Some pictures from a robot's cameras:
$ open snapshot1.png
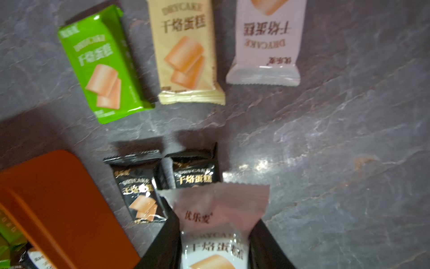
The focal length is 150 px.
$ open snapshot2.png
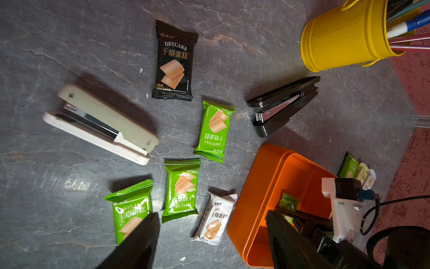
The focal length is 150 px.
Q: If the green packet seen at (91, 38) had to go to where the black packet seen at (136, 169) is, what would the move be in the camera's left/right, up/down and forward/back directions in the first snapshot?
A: Right: 0.7 inches; down: 3.8 inches; forward: 1.2 inches.
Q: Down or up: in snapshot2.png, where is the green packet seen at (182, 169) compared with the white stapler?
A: Down.
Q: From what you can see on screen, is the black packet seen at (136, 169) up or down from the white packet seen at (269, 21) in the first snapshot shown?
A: Down.
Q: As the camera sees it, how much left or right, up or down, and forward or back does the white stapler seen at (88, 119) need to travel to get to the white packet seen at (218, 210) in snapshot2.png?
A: Right: 5.4 inches; down: 5.2 inches; forward: 3.7 inches.
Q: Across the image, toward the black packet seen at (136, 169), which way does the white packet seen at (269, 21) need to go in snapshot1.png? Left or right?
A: Left.
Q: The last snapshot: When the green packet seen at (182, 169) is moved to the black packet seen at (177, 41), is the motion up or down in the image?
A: Up.
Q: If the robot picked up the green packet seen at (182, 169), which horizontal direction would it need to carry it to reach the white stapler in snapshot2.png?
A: Left.
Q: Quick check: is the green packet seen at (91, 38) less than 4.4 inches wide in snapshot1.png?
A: Yes.
